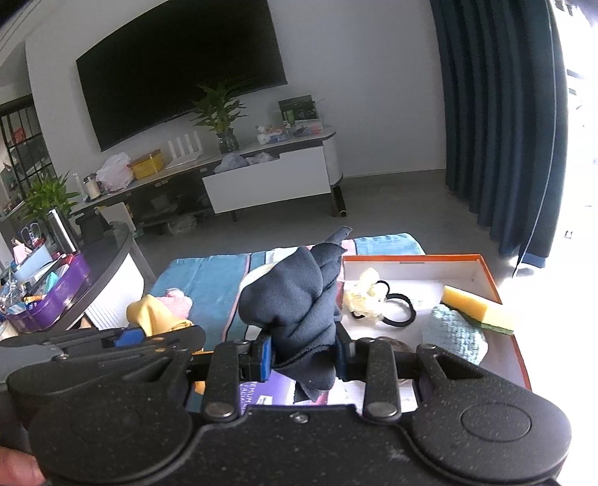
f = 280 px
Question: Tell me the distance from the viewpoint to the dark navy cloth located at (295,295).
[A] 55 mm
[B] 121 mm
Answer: B

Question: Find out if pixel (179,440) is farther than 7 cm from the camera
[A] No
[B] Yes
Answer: A

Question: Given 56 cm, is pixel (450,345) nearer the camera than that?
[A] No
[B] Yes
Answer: B

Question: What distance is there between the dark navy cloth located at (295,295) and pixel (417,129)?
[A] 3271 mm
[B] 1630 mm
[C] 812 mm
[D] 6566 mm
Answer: B

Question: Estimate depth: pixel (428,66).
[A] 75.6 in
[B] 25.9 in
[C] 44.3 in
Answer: C

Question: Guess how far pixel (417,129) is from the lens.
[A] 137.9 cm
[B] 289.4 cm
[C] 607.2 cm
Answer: A

